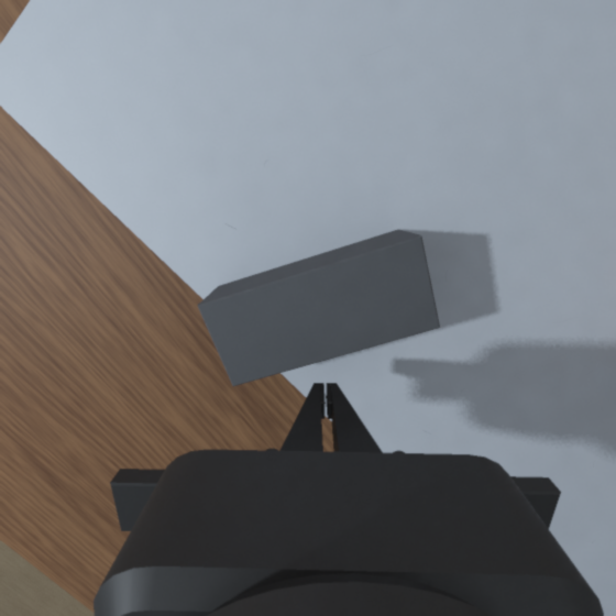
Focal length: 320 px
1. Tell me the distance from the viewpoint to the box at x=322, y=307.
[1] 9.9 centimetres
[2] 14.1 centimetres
[2] 14.1 centimetres
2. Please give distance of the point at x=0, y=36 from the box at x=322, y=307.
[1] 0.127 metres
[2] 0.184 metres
[2] 0.184 metres
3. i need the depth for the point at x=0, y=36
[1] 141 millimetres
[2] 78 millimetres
[1] 141 millimetres
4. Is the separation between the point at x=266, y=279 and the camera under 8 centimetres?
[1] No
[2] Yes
[1] No
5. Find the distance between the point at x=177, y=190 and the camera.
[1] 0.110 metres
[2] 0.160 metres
[2] 0.160 metres
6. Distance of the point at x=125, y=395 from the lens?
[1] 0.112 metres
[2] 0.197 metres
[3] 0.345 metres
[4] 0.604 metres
[2] 0.197 metres
